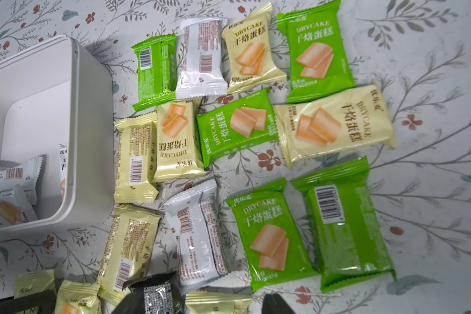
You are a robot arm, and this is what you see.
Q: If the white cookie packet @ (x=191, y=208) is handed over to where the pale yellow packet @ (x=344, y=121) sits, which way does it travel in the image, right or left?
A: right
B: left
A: A
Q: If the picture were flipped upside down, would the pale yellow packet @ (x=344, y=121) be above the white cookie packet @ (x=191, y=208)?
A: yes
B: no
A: B
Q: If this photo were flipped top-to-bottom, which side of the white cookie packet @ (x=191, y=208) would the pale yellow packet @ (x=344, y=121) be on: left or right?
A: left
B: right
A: B
